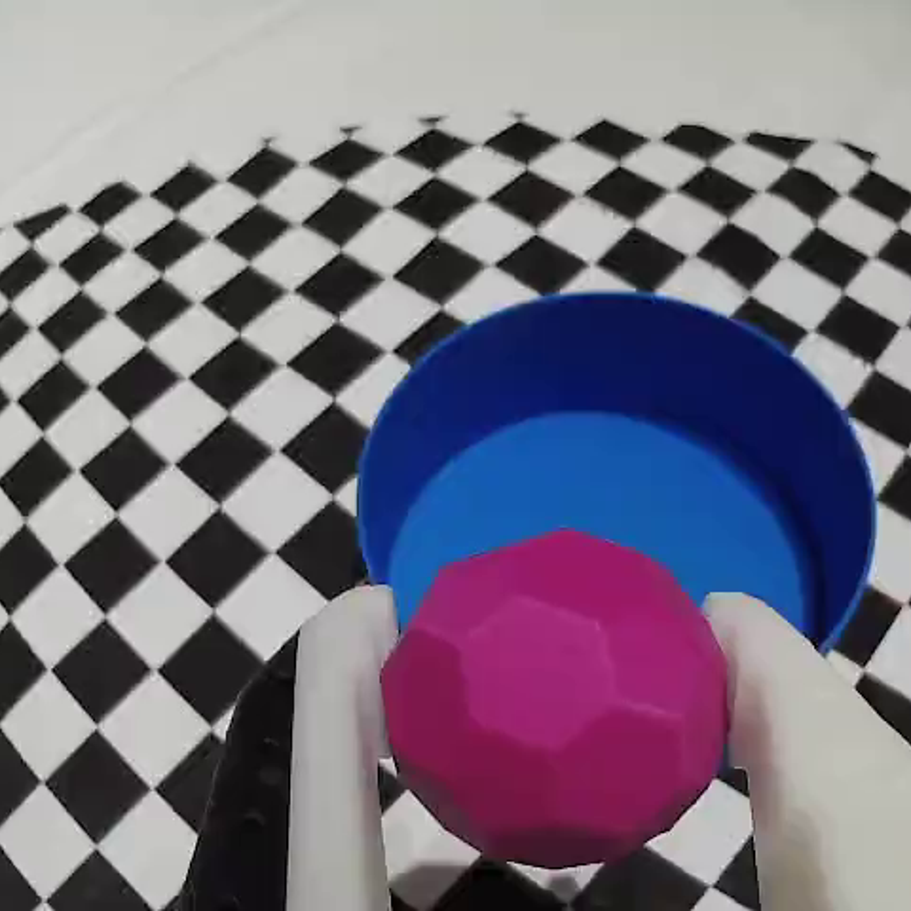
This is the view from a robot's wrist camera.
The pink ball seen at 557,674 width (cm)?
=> 3.7
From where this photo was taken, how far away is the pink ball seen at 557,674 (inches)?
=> 3.9
